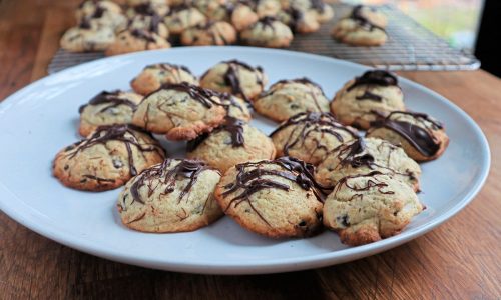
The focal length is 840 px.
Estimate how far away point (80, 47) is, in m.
0.734
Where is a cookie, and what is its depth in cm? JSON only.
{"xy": [107, 158], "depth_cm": 49.5}
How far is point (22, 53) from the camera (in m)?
0.755
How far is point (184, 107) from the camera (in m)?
0.505
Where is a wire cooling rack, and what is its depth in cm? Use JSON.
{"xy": [388, 55], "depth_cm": 72.0}
